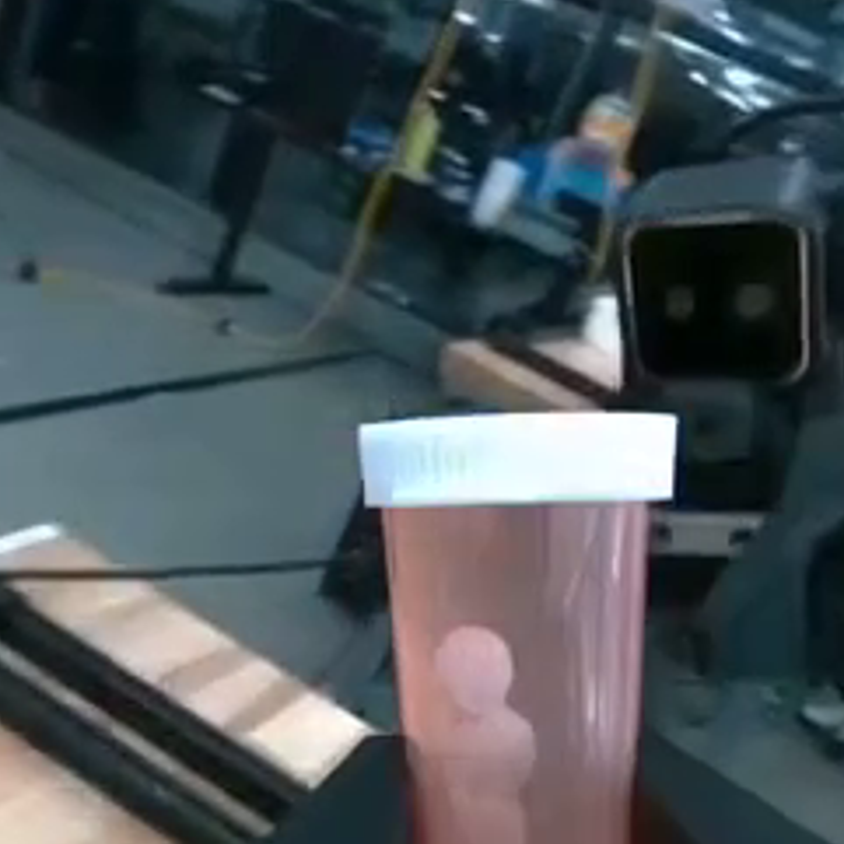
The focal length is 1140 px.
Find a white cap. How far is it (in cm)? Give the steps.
Pixel: (544, 457)
Edges: (362, 465), (673, 453)
Apparent span = √((673 − 362)² + (465 − 453)²) = 311 px
Physical span ≈ 2.6 cm
Distance = focal length × physical span ÷ apparent span = 1140 × 2.6 ÷ 311 = 9.5 cm
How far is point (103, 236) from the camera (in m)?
4.841
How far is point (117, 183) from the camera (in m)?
5.066
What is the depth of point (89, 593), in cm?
73.8
